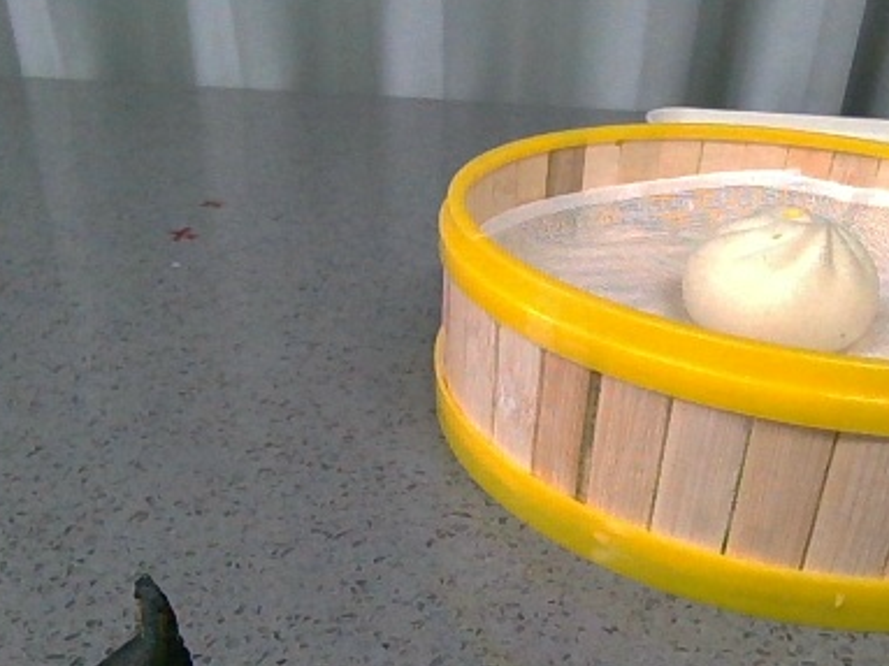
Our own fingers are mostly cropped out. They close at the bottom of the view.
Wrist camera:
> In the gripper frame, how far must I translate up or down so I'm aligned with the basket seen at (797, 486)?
down by 0.036 m
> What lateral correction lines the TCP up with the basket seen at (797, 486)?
right by 0.059 m
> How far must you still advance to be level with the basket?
approximately 0.093 m
